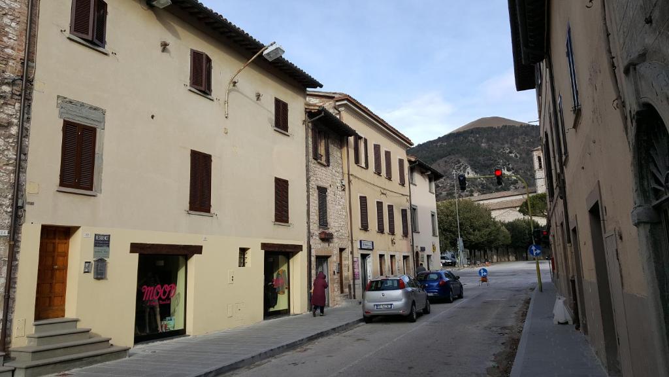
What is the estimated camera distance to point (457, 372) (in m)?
8.48

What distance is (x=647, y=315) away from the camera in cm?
447

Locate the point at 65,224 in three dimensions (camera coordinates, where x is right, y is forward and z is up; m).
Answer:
(-5.84, 10.15, -0.77)

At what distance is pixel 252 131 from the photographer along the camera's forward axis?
54.6ft

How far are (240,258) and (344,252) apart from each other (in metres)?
7.47

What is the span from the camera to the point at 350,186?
23.3 metres

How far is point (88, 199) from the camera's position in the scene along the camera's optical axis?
10734mm

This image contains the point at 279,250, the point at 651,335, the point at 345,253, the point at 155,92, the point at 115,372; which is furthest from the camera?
the point at 345,253

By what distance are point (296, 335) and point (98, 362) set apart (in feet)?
16.6

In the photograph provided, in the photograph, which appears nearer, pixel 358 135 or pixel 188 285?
pixel 188 285

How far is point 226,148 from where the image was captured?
15258 millimetres

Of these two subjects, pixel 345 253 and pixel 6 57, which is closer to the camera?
pixel 6 57

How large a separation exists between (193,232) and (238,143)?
3676 mm

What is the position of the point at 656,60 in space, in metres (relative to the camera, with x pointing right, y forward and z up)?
(2.35, 3.41, 0.93)

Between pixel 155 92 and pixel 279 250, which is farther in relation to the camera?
pixel 279 250

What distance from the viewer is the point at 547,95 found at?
1427 centimetres

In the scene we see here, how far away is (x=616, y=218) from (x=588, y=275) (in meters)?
4.24

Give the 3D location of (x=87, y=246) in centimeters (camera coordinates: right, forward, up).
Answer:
(-558, 1059, -131)

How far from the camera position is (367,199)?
81.6 ft

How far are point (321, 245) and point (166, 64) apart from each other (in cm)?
1004

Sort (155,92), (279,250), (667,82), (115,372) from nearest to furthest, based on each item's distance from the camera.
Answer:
1. (667,82)
2. (115,372)
3. (155,92)
4. (279,250)

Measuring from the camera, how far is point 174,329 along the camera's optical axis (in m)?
13.1

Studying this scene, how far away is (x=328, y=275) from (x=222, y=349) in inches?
391
